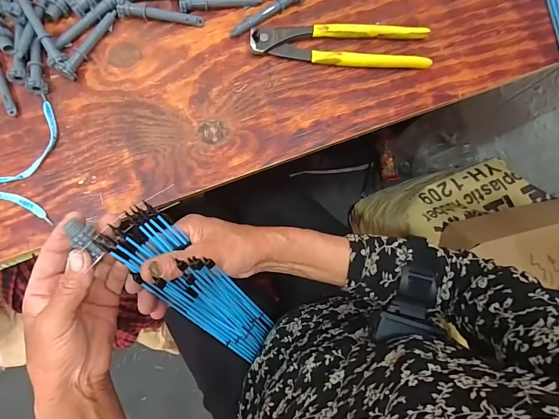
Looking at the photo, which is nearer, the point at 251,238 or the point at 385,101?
the point at 251,238

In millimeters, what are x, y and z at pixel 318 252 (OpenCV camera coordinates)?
(39, 43, 348)

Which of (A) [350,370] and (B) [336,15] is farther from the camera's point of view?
(B) [336,15]

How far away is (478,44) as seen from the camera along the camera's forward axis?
42.2cm

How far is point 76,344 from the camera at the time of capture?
27.0 centimetres

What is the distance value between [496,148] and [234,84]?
958 millimetres

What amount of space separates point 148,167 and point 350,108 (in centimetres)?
23.7

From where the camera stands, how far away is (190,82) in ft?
1.272

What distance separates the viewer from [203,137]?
0.379m

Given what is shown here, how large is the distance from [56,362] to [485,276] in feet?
1.199

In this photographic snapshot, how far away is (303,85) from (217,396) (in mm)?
475

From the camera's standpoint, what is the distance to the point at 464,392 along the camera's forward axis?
0.733 ft

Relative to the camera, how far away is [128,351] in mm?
1054

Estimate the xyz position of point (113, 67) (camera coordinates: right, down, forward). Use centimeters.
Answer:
(-19.2, -16.3, 38.4)

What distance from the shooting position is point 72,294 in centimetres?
26.9

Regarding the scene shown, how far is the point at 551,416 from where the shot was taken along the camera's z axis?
18.7 centimetres

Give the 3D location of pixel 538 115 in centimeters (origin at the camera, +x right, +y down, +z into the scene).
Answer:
(64.1, -23.4, 88.6)

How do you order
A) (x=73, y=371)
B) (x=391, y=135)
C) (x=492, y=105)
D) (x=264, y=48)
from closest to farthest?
(x=73, y=371), (x=264, y=48), (x=492, y=105), (x=391, y=135)

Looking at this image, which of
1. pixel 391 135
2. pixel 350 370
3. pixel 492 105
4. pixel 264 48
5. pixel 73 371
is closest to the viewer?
pixel 73 371

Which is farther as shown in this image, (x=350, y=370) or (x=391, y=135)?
(x=391, y=135)

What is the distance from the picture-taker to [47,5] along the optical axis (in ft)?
1.235

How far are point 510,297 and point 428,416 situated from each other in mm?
133
